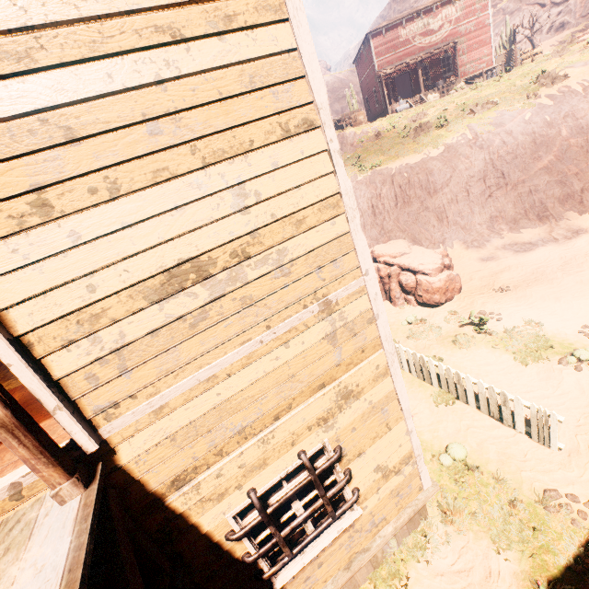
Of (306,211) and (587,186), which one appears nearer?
(306,211)

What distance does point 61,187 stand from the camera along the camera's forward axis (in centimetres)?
210

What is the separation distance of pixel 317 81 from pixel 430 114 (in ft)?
75.6

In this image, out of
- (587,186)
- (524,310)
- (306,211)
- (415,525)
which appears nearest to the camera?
(306,211)

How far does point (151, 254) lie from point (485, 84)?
2734cm

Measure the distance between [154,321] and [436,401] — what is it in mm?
7282

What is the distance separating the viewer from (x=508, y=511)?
508 cm

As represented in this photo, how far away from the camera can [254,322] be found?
9.70 ft

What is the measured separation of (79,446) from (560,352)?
10.0 meters

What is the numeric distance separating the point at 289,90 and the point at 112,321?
2.52 m

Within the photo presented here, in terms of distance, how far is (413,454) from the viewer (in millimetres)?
4621

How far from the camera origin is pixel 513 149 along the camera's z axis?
14383 mm

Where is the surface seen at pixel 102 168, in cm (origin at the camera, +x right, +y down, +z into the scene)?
(-142, -93, 217)

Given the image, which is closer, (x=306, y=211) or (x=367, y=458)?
(x=306, y=211)

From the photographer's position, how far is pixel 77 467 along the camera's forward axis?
2299 millimetres

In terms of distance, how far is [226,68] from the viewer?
7.89 feet

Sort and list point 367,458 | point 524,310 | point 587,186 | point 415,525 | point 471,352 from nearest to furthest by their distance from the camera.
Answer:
point 367,458
point 415,525
point 471,352
point 524,310
point 587,186

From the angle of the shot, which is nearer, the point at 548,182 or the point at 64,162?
the point at 64,162

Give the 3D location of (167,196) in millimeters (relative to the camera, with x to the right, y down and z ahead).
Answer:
(-1036, -797, 2395)

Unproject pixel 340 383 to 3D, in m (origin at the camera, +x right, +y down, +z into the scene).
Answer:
(0.57, 1.10, 3.63)

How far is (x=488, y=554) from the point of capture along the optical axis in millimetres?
4750

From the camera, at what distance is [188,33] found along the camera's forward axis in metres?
2.23

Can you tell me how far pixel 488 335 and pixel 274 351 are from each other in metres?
8.42
